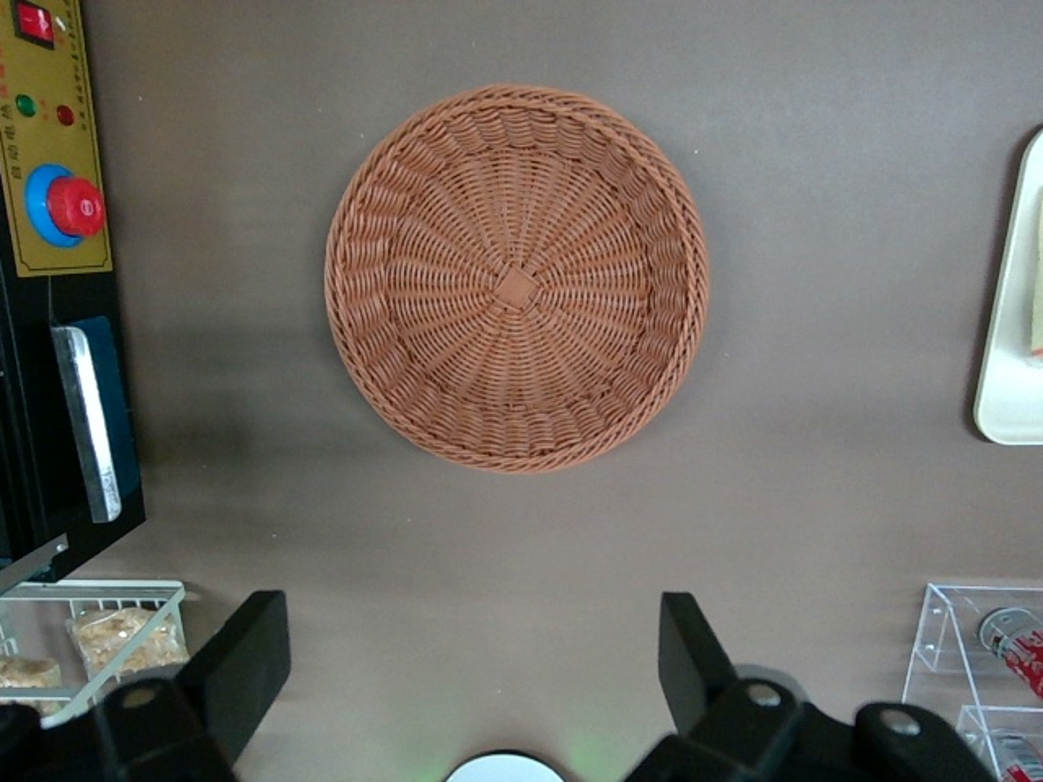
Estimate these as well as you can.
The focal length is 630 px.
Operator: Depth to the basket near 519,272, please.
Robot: The basket near 519,272 sits about 52.0 cm away.
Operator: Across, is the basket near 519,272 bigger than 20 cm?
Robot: yes
